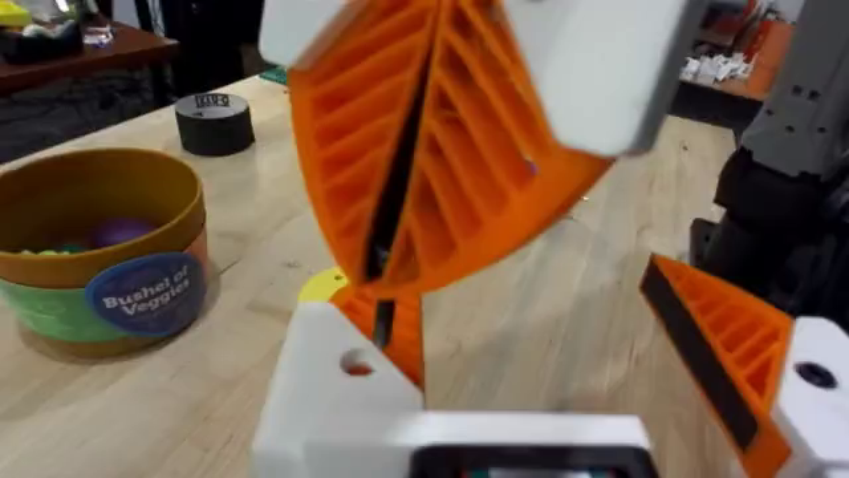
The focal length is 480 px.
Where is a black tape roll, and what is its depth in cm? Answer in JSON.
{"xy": [216, 122], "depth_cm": 57.2}
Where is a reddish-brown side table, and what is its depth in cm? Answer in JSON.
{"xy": [101, 56], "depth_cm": 119.7}
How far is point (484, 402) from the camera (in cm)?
33.8
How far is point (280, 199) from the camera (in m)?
0.526
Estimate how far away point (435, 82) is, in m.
0.118
